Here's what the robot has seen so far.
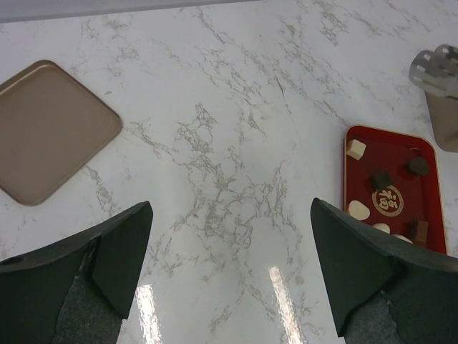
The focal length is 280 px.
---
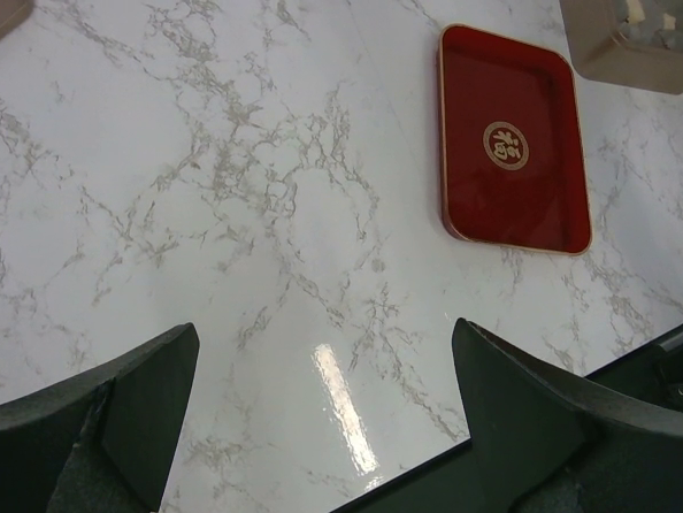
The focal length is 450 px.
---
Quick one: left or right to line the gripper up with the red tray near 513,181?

Right.

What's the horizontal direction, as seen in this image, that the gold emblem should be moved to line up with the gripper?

Left.

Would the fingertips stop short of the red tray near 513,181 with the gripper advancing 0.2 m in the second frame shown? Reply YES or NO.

YES.

